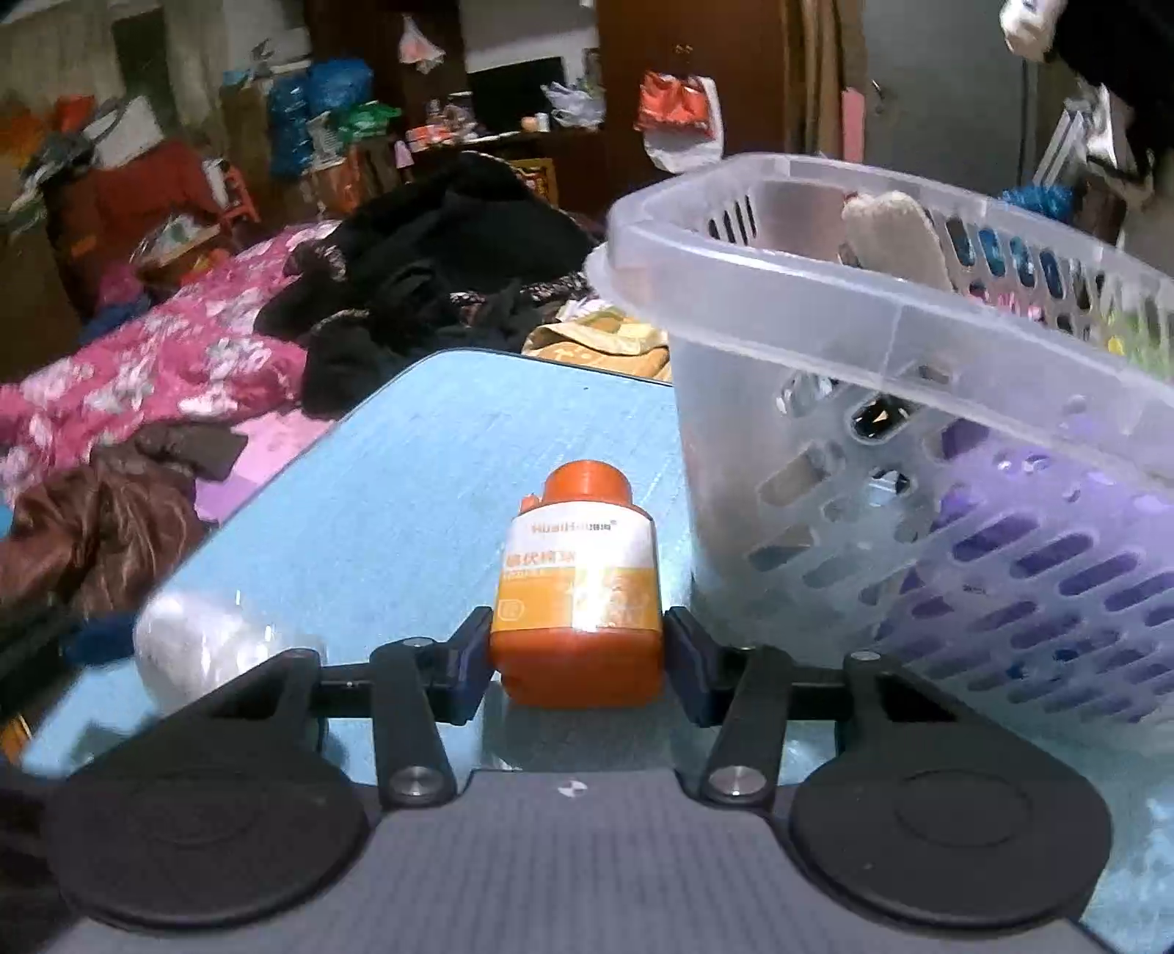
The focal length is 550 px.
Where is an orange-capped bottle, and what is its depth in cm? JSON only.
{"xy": [577, 614], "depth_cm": 12.4}
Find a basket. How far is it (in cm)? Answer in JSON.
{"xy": [939, 481], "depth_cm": 10.8}
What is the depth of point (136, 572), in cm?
47.1
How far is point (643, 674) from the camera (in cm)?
12.4
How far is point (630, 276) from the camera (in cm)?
11.0
